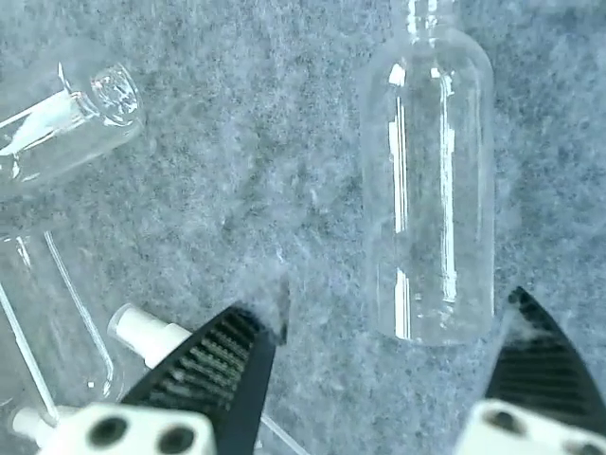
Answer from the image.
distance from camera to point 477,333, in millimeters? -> 166 mm
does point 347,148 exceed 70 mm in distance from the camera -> yes
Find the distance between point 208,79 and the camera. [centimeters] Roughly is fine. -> 18 cm
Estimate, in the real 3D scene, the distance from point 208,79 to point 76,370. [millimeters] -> 172 mm
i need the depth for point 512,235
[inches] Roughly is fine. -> 6 in
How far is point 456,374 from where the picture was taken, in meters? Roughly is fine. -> 0.17 m
